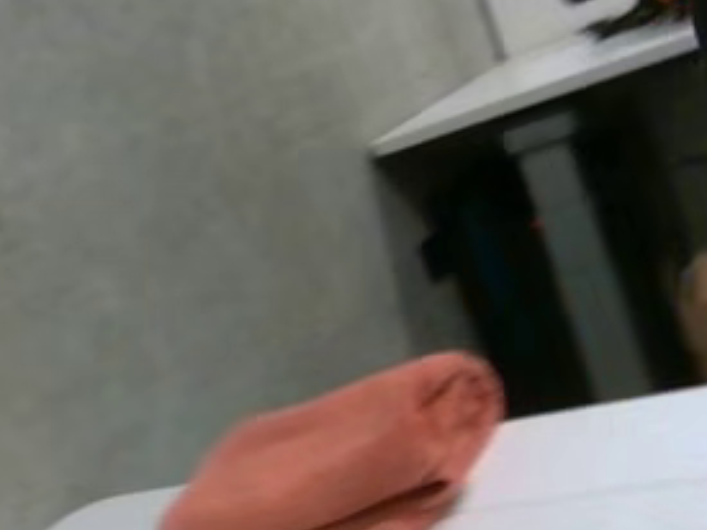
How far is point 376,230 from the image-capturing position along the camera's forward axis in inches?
68.22

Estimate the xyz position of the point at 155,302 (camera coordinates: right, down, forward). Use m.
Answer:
(-0.223, 0.042, 1.119)

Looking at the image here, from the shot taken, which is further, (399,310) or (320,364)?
(399,310)

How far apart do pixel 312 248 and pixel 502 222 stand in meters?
0.572

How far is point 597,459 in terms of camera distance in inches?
25.11

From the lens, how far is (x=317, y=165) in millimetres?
1581

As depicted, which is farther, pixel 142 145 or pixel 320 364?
pixel 320 364

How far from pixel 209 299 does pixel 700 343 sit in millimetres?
1124

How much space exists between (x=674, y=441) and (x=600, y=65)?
46.59 inches

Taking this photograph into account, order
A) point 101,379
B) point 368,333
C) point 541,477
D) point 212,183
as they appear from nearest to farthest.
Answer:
1. point 541,477
2. point 101,379
3. point 212,183
4. point 368,333

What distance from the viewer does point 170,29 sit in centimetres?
129.2

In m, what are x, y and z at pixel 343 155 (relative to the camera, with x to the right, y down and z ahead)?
(-0.020, -0.181, 1.685)

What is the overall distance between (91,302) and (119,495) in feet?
0.647

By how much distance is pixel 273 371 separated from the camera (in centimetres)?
131.0

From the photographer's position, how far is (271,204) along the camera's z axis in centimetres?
141.2

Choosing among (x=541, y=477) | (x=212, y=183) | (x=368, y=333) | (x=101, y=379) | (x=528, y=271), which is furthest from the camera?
(x=528, y=271)

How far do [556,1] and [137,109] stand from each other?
1.692 metres

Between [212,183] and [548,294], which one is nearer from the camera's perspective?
[212,183]

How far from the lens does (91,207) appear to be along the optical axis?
41.56 inches

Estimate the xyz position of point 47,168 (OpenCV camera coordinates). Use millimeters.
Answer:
(-312, -98, 1008)

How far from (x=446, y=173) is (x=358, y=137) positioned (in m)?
0.304

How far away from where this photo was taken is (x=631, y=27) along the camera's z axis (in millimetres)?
2104

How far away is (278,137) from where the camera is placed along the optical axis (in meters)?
1.487
